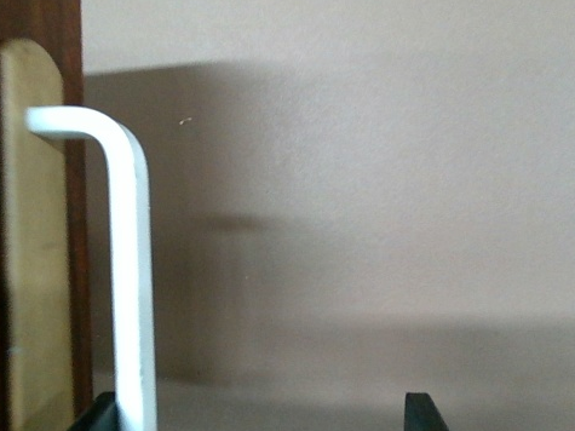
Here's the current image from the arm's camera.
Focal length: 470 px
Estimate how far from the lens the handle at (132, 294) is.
0.137 metres
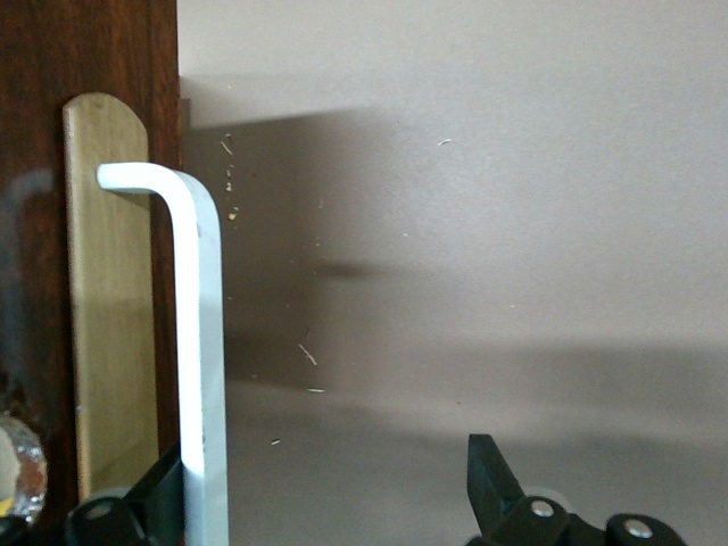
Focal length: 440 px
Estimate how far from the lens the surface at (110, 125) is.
0.139 metres
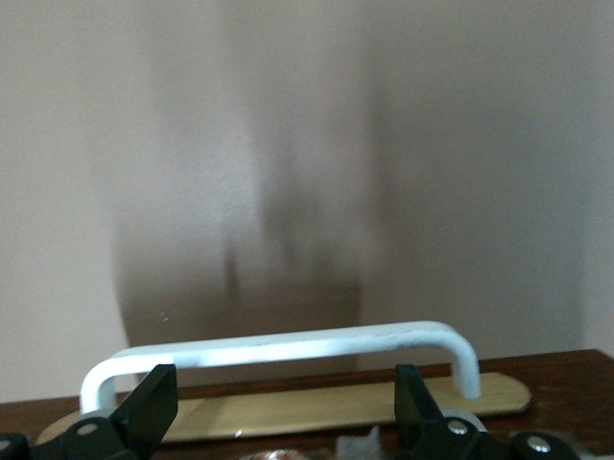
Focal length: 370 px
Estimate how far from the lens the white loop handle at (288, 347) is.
0.164 metres
